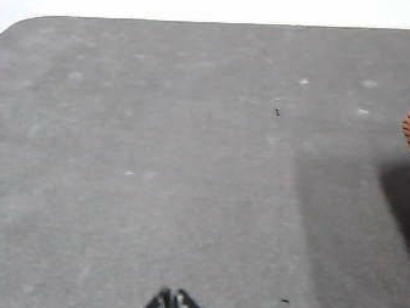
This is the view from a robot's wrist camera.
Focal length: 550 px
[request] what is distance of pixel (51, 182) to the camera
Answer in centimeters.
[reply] 38.8 cm.
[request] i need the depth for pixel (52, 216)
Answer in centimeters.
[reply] 35.2 cm.
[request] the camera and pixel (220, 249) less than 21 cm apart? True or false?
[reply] False.
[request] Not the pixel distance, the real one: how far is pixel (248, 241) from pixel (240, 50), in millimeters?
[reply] 359 mm.
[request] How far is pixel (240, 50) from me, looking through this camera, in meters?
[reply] 0.652 m.
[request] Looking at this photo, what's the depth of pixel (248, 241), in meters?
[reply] 0.339 m.
